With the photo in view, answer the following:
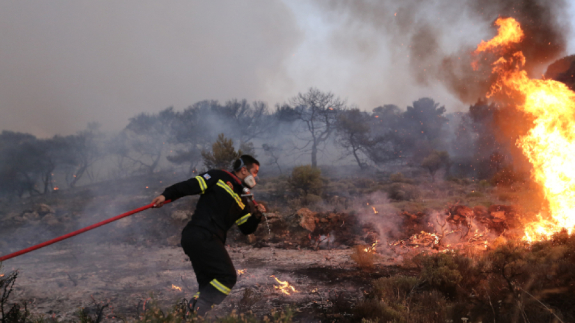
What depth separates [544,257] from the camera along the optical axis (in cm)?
521

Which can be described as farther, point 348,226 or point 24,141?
point 24,141

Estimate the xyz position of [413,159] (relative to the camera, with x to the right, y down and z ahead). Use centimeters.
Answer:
(1316, -18, 3131)

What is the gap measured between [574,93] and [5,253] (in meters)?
17.5

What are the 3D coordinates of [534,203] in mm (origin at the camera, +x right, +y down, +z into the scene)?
(9367, 1575, 11328)

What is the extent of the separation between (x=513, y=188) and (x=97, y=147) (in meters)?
32.9

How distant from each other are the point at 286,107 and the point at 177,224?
22.7 meters

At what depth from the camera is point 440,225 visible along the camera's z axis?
27.6 feet

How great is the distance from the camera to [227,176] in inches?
159

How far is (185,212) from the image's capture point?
470 inches

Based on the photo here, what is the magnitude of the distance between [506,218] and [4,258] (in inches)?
450

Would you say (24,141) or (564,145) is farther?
(24,141)

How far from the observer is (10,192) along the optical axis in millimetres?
22938

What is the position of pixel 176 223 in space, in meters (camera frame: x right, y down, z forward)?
(-4.32, 2.43, 11.70)

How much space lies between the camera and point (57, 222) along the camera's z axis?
12.3 meters

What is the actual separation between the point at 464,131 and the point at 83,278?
3654 cm

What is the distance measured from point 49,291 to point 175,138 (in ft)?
88.7

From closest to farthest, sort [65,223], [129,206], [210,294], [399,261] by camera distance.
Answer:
1. [210,294]
2. [399,261]
3. [65,223]
4. [129,206]

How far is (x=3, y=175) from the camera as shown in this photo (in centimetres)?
2239

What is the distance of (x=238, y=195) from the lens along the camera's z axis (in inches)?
159

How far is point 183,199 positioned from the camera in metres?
15.9

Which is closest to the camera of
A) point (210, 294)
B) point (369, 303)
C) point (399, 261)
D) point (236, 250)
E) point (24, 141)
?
point (210, 294)

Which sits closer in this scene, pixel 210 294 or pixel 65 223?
pixel 210 294
